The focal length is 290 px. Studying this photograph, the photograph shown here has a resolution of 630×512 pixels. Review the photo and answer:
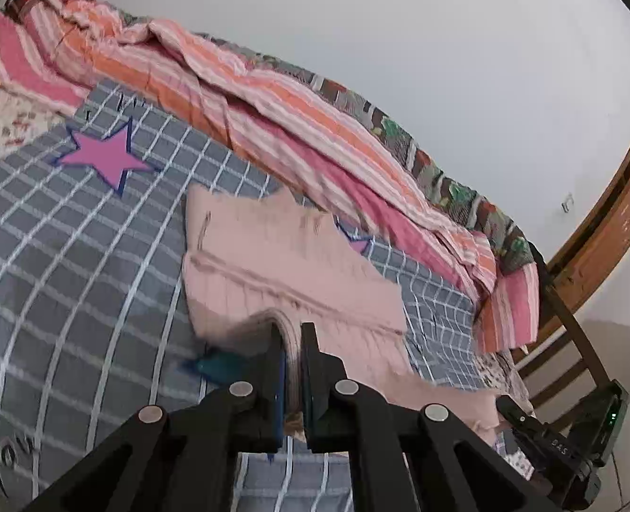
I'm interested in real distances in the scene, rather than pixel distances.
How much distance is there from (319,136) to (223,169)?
7.40 inches

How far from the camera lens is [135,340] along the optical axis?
199mm

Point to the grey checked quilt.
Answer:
[34,269]

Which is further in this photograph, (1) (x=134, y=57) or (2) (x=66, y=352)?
(1) (x=134, y=57)

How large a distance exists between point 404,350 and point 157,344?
369mm

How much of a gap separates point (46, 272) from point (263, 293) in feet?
0.79

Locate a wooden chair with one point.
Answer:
[570, 317]

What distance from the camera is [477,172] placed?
2.646 ft

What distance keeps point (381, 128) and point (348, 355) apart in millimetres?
545

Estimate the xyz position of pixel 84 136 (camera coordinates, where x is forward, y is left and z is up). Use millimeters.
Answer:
(318, 353, 189)

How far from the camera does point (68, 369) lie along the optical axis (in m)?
0.14

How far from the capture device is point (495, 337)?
660mm

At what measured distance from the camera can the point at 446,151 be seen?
2.541ft

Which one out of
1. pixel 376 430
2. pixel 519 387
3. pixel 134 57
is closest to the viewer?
pixel 376 430

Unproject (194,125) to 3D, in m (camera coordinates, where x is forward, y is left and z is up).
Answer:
(0.457, 0.215, 0.239)

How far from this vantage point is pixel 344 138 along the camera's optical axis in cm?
54.5

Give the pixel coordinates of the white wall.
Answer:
(389, 23)

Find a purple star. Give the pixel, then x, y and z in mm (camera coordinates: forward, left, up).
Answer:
(105, 158), at (323, 299, 143)

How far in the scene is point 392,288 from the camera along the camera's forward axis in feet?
1.79

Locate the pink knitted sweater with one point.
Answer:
(289, 259)

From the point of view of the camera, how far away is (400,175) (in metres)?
0.64

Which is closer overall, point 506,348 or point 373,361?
point 373,361
